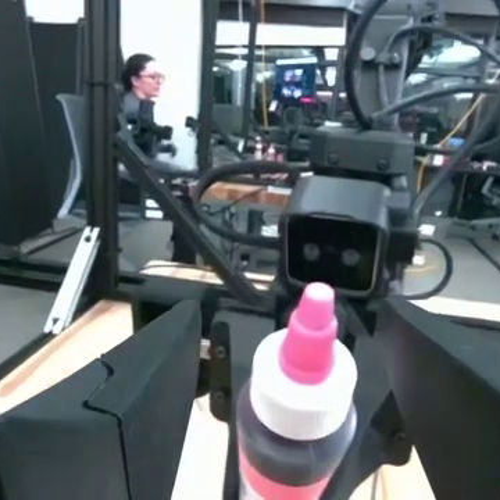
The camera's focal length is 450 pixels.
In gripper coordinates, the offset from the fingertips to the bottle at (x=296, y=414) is 0.1 inches to the left, 0.8 inches down and 0.4 inches back.
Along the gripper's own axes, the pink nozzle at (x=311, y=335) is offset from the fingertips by 0.1 inches to the right, 0.0 inches down and 0.2 inches back.
